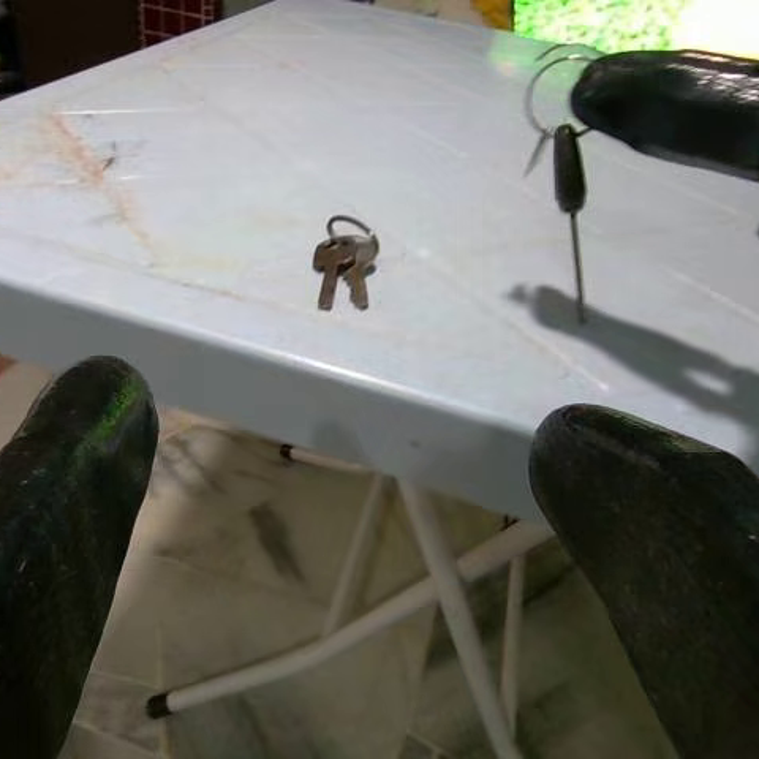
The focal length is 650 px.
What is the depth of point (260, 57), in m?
0.579
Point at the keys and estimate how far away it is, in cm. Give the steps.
Position in the image: (347, 263)
Endpoints: (314, 259), (374, 271)
Size in the image = sqrt((374 - 314)^2 + (271 - 259)^2) = 61 px
Physical size ≈ 2.8 cm
Depth = focal length * physical size / size in the image = 650 * 2.8 / 61 = 29.8 cm
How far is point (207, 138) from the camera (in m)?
0.404
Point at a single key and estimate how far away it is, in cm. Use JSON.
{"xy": [566, 166], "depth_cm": 23.8}
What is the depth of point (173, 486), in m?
1.056
